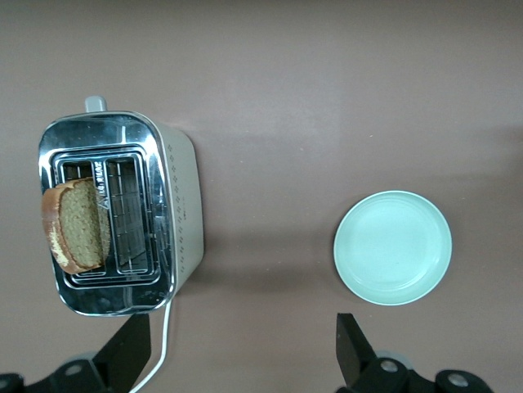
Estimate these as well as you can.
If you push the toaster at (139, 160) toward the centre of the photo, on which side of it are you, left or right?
left
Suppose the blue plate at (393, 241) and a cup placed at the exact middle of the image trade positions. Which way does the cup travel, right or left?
right
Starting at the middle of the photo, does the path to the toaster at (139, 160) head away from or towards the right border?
away from
